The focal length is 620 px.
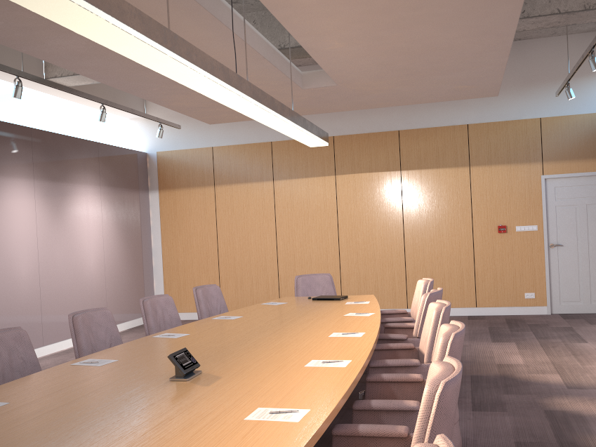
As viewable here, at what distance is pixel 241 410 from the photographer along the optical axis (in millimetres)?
2611

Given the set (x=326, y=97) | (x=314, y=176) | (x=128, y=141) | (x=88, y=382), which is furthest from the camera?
(x=128, y=141)

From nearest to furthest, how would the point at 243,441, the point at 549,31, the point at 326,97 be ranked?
1. the point at 243,441
2. the point at 326,97
3. the point at 549,31

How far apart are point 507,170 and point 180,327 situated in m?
6.48

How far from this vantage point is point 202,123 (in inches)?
435

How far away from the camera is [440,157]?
9.98 meters

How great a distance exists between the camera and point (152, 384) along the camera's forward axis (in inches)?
124

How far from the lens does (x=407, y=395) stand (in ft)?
11.8

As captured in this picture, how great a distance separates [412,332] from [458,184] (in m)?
4.97

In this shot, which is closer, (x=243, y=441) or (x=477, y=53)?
(x=243, y=441)

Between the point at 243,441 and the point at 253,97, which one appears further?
the point at 253,97

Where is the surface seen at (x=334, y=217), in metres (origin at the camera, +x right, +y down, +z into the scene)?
(0.61, -0.10, 10.43)

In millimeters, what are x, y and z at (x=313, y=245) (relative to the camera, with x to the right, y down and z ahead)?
(262, 381, 10521)

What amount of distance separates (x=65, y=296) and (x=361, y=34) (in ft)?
19.2

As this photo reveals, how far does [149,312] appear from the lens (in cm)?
559

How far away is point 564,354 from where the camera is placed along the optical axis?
671 centimetres

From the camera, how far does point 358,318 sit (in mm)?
5058

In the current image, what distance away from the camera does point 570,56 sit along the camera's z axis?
31.1ft

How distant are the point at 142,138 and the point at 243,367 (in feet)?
28.2

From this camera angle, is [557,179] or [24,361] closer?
[24,361]

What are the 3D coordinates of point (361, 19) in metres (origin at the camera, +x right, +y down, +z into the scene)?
(0.49, -1.57, 4.84)

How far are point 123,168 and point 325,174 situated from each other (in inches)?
133

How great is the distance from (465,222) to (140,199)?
18.2ft
